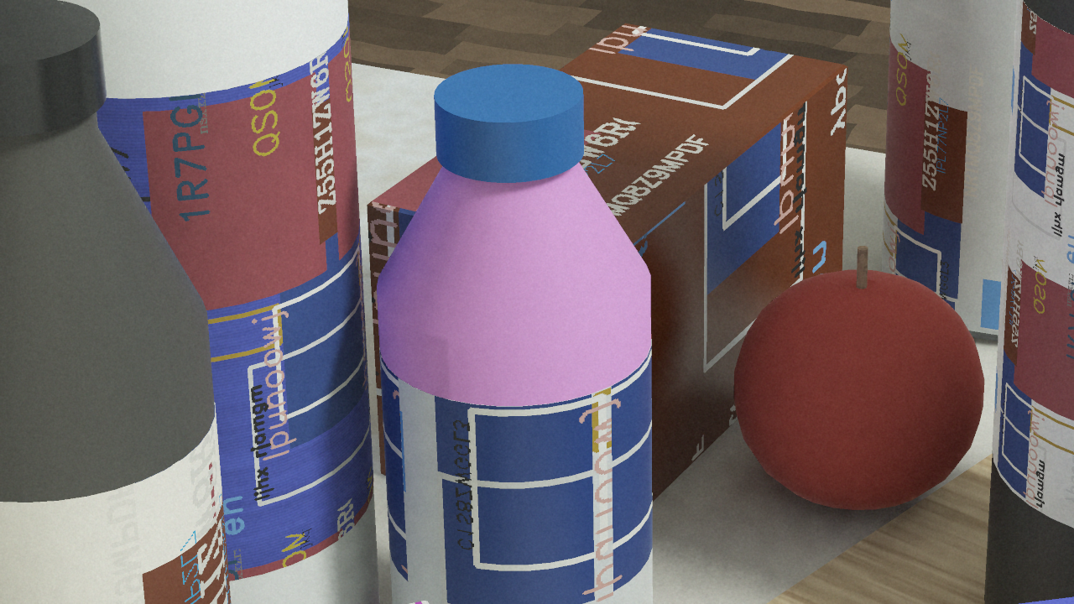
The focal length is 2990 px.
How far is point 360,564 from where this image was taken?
649 millimetres

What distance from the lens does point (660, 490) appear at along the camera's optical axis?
0.727m

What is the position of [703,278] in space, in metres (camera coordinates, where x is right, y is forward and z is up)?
(0.040, 0.723, 0.006)

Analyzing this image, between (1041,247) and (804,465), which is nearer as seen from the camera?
(1041,247)

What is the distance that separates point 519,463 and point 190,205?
85 mm

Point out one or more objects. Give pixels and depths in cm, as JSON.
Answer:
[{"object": "bottle", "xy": [516, 363], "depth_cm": 59.5}]

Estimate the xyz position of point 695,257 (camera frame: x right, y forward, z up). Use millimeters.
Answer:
(38, 716, 11)

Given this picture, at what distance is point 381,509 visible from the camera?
726mm

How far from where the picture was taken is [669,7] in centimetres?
348.7

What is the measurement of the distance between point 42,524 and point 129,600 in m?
0.023

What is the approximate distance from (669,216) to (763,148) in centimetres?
5.0

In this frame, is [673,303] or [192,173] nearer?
[192,173]

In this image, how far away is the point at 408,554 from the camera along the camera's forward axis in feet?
2.066

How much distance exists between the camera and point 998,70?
2.486 feet

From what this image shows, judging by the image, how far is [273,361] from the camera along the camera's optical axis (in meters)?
0.606

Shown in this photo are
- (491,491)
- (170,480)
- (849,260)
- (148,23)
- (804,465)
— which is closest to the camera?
(170,480)

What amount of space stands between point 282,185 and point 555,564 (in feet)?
0.321

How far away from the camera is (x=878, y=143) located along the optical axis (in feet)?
10.267
